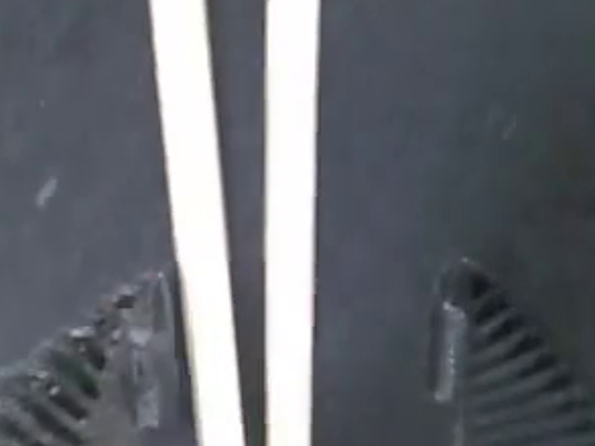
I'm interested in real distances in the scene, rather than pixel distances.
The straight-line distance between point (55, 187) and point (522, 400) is 6.7 cm.
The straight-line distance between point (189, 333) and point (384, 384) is 3.3 cm.
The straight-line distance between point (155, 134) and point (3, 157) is 2.1 cm.
